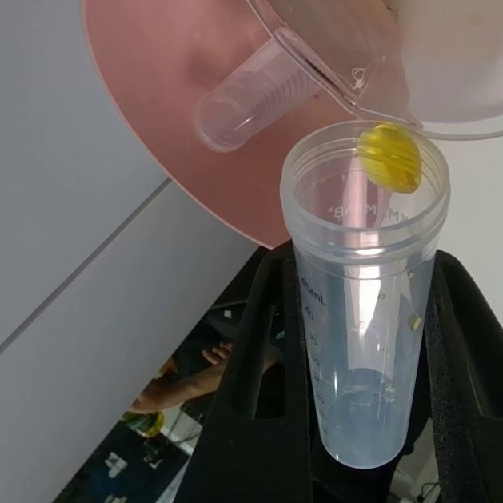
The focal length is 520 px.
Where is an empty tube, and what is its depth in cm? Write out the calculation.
Position in the image: (252, 101)
Endpoints: (227, 76), (270, 124)
Apparent size = √((270 - 227)² + (124 - 76)²) = 64 px
Real size ≈ 2.9 cm
Depth = focal length × real size / apparent size = 520 × 2.9 / 64 = 23.6 cm
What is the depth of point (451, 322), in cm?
10.1
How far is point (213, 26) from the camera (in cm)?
24.7
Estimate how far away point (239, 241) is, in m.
0.754
